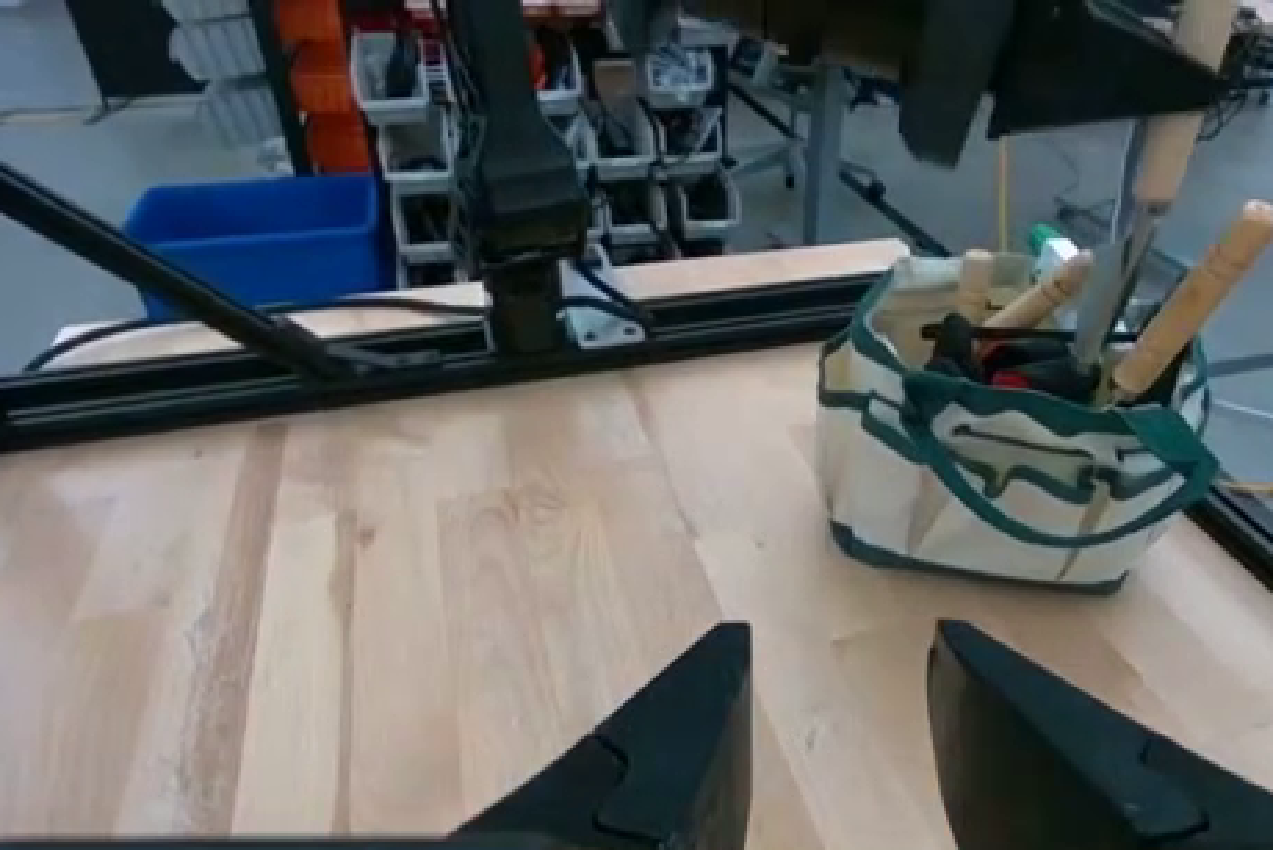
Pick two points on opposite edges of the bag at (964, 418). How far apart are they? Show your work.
Actual span ≈ 18.0 cm
Opposite edges: (821, 401), (1205, 448)
Span in pixels = √((1205 − 821)² + (448 − 401)²) = 387 px
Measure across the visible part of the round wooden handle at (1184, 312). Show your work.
Actual span ≈ 9.5 cm
Opposite edges: (1119, 394), (1272, 205)
Span in pixels = √((1272 − 1119)² + (394 − 205)²) = 243 px
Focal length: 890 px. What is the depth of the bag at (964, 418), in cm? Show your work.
Depth = focal length × actual span ÷ span in pixels = 890 × 18.0 ÷ 387 = 41.4 cm
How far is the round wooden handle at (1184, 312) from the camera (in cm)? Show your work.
Depth = focal length × actual span ÷ span in pixels = 890 × 9.5 ÷ 243 = 34.8 cm
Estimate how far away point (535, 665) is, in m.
0.443
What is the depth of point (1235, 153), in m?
3.971
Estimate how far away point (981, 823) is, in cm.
8.6
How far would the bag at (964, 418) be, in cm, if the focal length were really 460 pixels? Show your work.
Depth = focal length × actual span ÷ span in pixels = 460 × 18.0 ÷ 387 = 21.4 cm
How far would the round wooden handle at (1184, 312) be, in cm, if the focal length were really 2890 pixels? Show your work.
Depth = focal length × actual span ÷ span in pixels = 2890 × 9.5 ÷ 243 = 113.0 cm
